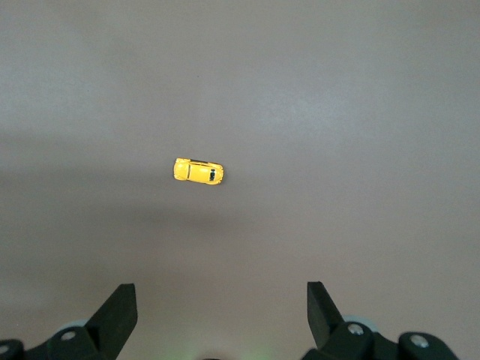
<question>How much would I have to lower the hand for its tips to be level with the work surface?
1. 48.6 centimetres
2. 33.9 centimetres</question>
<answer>1</answer>
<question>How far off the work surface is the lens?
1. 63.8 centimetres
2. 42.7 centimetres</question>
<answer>1</answer>
